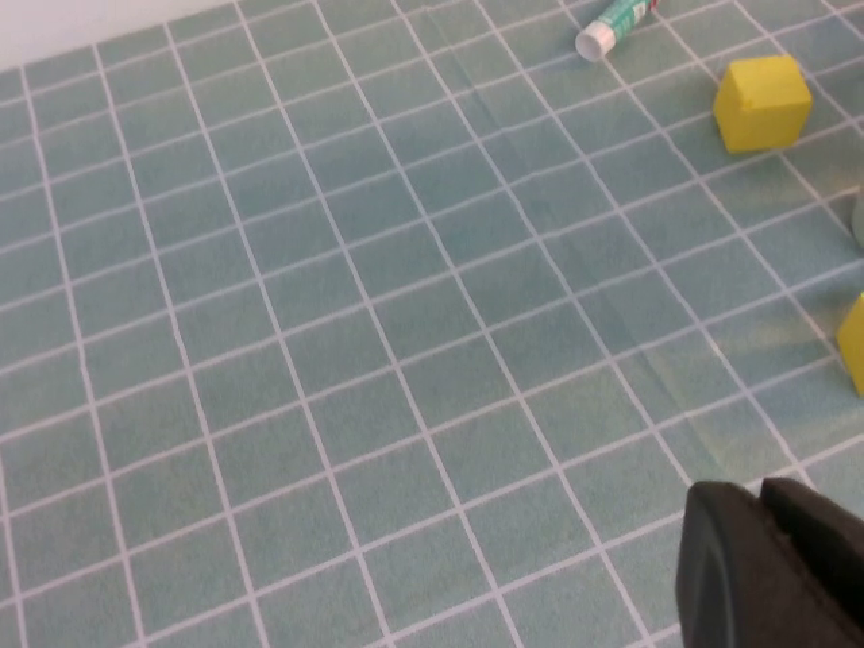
Operator: Please work out how wide the yellow block at [763, 101] is. Give it in inches. Round it.
Robot: 2
Operator: How far is the yellow block at [763, 101] from where the picture was taken in inches? Round it.
Robot: 17
